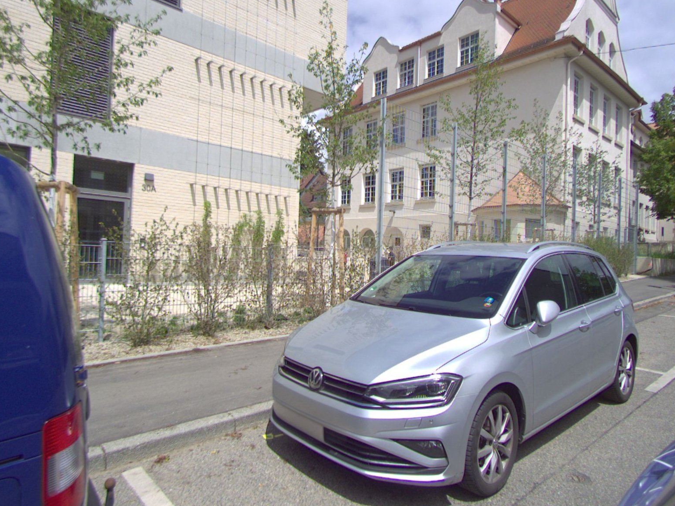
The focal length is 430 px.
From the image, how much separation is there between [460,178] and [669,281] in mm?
13444

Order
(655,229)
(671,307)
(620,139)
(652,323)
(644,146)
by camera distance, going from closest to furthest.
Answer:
1. (652,323)
2. (671,307)
3. (620,139)
4. (644,146)
5. (655,229)

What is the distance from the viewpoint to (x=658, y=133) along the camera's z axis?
37.1 meters

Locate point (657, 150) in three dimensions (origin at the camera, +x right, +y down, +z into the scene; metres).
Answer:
(25.47, -7.61, 33.56)

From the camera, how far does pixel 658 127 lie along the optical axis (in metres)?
37.0

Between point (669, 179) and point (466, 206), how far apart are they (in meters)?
18.7

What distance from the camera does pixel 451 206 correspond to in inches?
1127

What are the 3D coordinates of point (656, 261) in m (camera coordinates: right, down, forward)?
(14.85, 0.36, 19.73)

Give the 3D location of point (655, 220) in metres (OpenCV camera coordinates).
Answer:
(35.53, -3.35, 47.20)

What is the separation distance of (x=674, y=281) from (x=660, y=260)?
12.5 feet

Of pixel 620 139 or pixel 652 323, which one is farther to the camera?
pixel 620 139

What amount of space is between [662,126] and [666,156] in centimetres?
545

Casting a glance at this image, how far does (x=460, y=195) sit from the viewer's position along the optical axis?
92.5 ft

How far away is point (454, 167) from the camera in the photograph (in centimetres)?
2850

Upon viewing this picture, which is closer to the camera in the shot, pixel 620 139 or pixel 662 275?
pixel 662 275

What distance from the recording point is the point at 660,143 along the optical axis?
33.5m

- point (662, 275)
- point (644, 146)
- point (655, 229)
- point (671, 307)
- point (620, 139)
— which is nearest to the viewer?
point (671, 307)

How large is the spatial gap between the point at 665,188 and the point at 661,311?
31194 mm

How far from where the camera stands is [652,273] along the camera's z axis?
19.6m

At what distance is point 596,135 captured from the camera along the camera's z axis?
84.3 feet

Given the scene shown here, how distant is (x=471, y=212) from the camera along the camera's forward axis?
2677 centimetres

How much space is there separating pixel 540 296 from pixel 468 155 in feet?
80.8
